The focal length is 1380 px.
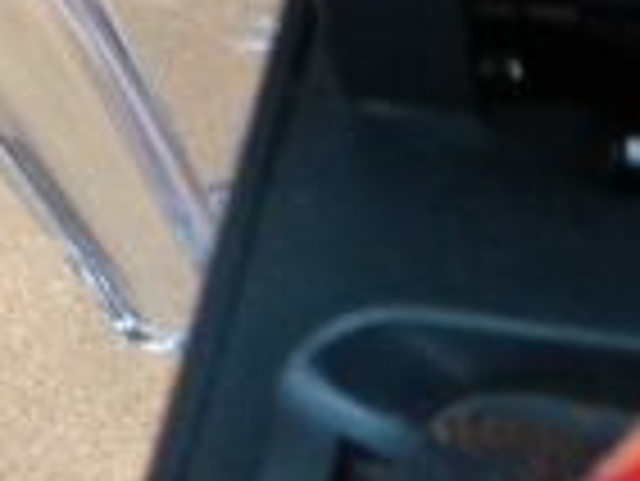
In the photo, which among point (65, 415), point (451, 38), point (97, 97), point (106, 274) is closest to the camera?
point (451, 38)

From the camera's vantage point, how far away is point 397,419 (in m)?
0.105

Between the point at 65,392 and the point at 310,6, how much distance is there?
0.999 feet

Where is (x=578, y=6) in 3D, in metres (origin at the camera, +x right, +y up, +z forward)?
(0.021, 0.019, 0.113)

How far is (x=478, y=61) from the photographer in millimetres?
108

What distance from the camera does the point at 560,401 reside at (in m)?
0.105

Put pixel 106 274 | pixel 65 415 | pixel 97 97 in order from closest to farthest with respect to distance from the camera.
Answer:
pixel 97 97, pixel 106 274, pixel 65 415

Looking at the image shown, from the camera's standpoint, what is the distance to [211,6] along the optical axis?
17.47 inches

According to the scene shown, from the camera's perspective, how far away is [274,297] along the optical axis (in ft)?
0.338

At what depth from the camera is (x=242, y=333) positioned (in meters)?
0.102

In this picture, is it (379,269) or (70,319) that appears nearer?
(379,269)

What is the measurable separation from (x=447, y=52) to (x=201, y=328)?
0.089ft

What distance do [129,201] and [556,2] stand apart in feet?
0.287

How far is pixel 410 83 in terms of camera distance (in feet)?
0.348

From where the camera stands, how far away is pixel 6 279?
16.71 inches

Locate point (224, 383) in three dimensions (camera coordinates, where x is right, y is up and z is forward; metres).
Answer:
(-0.007, -0.010, 0.100)

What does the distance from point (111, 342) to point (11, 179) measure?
223 millimetres

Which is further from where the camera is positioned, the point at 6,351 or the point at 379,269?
the point at 6,351

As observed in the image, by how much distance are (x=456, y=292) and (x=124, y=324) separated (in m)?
0.136

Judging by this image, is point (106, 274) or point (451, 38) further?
point (106, 274)

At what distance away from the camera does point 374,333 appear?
102mm

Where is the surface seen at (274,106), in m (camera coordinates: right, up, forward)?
(-0.004, 0.011, 0.111)
